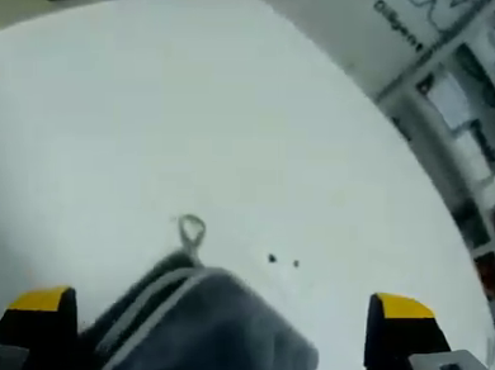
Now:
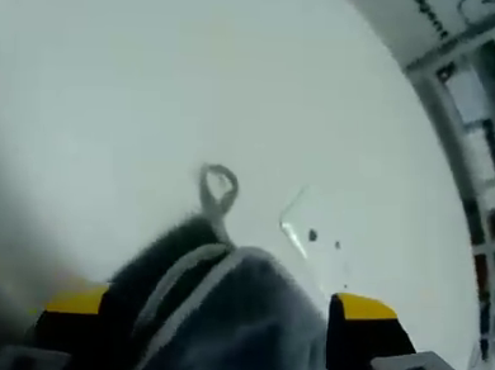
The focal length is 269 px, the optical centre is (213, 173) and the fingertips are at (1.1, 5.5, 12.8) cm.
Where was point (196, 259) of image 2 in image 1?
[165, 281]
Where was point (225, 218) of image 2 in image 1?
[198, 249]
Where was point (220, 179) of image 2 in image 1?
[192, 223]
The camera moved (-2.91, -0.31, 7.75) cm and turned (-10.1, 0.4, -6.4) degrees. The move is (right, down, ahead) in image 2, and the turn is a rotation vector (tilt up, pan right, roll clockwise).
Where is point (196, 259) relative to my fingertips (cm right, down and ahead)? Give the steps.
In image 1: (165, 281)
Lens distortion: too large to triangulate
Depth by eye ~ 13.6 cm
Right of the camera ~ -0.9 cm
Down from the camera ~ 4.5 cm
From the fingertips = (right, down, depth) - fingertips = (-0.9, 4.5, 13.6) - (1.1, 5.5, 12.8) = (-2.0, -1.0, 0.8) cm
If I closed now, would that point be between the fingertips? maybe
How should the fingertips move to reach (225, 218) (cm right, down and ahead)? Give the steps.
In image 1: (198, 249)
Lens distortion: small
Without the rotation = (198, 249) rotated by (10.1, -0.4, 6.4) degrees = (191, 198)
Parallax in x = 191 - 225 = -34 px
Pixels from centre = 191 - 213 = -22 px
Depth = (focal length * move right - pixels from centre * move ahead) / parallax = (269 * (-2.91) - (-22) * 7.75) / (-34) = (-782.79 - (-170.5)) / (-34) = -612.29 / (-34) = 18.0 cm
Right of the camera = (x - centre x) * depth / focal length = (225 - 213) * 18.0 / 269 = 0.8 cm
Down from the camera = (y - centre y) * depth / focal length = (218 - 173) * 18.0 / 269 = 3.0 cm
From the fingertips = (right, down, depth) - fingertips = (0.8, 3.0, 18.0) - (1.1, 5.5, 12.8) = (-0.3, -2.5, 5.2) cm
If I closed now, would that point be between the fingertips? no
